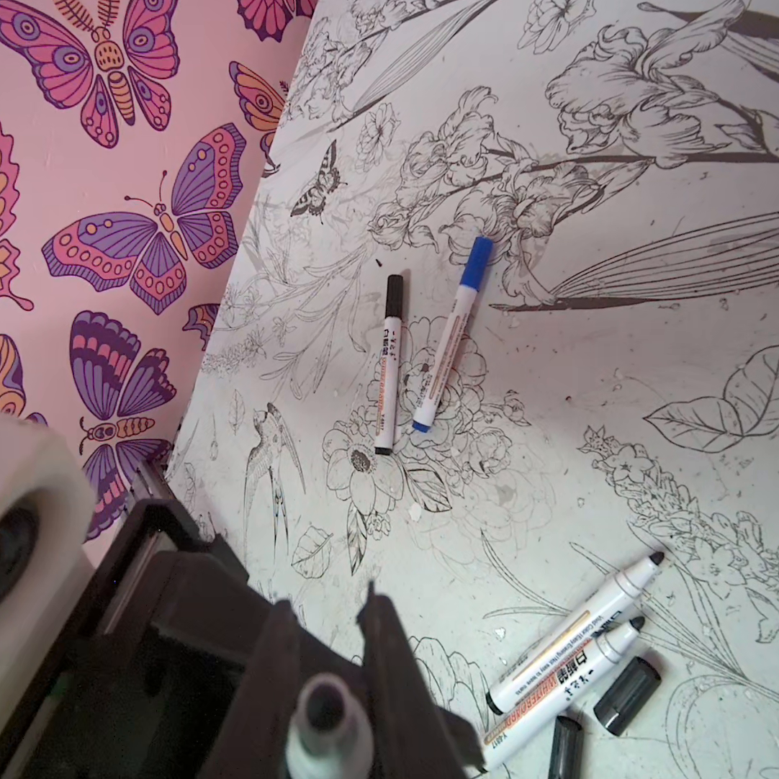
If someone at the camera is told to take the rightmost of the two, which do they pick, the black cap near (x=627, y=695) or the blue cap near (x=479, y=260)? the black cap
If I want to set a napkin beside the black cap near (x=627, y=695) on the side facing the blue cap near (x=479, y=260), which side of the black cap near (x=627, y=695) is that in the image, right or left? left
